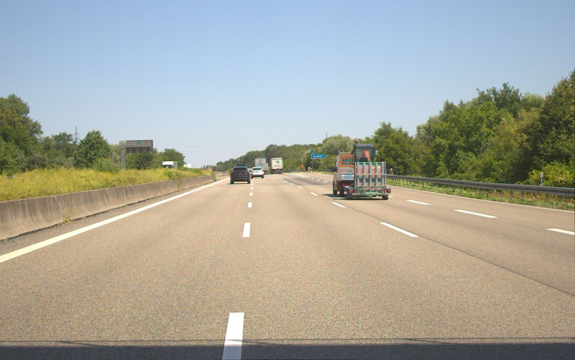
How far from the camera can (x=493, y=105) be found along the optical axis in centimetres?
7760

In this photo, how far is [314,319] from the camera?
1043 cm

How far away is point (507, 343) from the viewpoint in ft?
29.4

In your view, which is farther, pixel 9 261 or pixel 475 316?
pixel 9 261

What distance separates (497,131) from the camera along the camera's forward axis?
74.7 m

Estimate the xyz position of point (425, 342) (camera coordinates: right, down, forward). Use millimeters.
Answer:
(1241, 1465, 9103)

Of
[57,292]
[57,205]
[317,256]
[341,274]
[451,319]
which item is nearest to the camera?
[451,319]

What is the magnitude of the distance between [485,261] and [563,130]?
4172cm

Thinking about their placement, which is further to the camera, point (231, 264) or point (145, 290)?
point (231, 264)

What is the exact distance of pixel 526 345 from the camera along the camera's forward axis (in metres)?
8.99

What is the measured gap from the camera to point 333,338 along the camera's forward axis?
30.4 feet

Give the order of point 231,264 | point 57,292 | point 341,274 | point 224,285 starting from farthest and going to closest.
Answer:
point 231,264, point 341,274, point 224,285, point 57,292

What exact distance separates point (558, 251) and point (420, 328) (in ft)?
32.7

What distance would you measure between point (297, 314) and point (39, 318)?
264cm

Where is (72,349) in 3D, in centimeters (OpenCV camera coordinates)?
(-181, 145, 870)

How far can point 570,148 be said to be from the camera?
182 ft

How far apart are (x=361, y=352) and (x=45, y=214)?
57.0ft

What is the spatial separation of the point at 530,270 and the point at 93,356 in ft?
29.3

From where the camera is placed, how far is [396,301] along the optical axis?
39.0 ft

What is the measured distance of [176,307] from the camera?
446 inches

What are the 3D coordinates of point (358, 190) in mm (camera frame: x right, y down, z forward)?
(3605, 675, 50761)

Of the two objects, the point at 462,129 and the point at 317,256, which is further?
the point at 462,129

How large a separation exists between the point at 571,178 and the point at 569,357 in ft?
132
